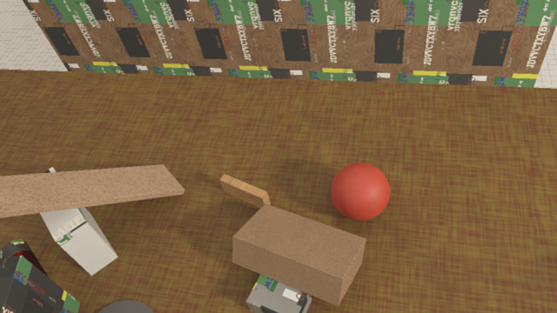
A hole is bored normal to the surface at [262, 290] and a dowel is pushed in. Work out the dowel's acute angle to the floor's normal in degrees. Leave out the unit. 0
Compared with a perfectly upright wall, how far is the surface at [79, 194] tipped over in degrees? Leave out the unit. 51
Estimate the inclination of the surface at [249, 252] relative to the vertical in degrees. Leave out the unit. 25
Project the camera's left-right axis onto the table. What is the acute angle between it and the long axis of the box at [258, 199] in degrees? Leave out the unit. 31
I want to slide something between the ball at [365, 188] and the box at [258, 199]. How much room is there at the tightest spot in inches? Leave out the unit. 3
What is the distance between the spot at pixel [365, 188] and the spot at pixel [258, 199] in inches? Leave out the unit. 5
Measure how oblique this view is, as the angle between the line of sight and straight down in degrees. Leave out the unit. 39
